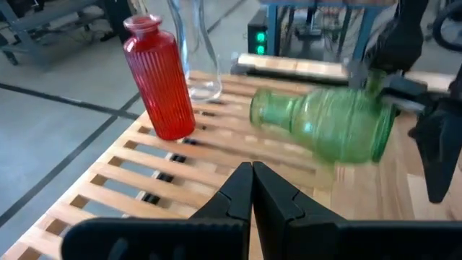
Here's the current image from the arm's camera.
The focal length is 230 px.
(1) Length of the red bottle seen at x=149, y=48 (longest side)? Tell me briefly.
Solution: From one end to the other, the red bottle seen at x=149, y=48 is roughly 13.3 centimeters.
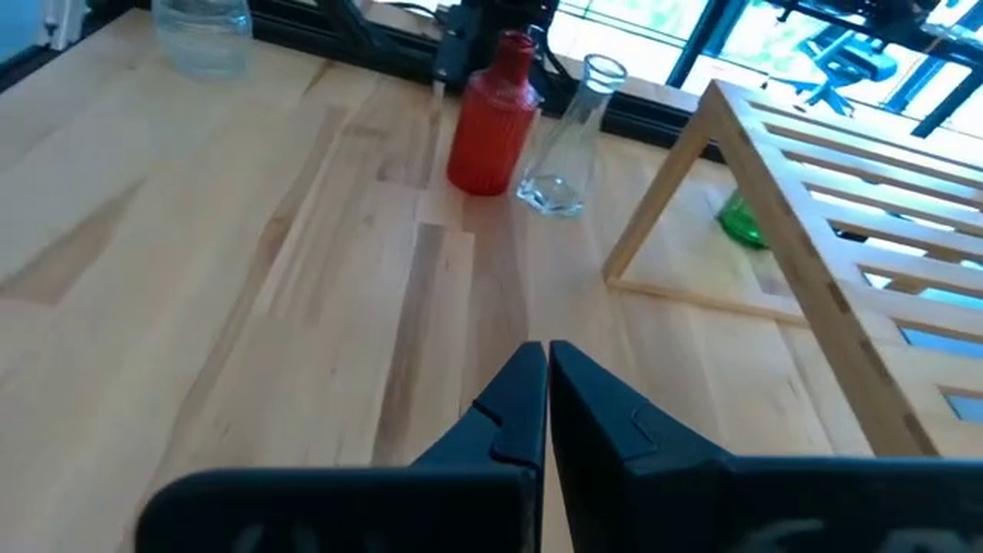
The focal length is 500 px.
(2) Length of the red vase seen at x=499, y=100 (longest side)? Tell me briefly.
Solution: From one end to the other, the red vase seen at x=499, y=100 is roughly 13.2 centimeters.
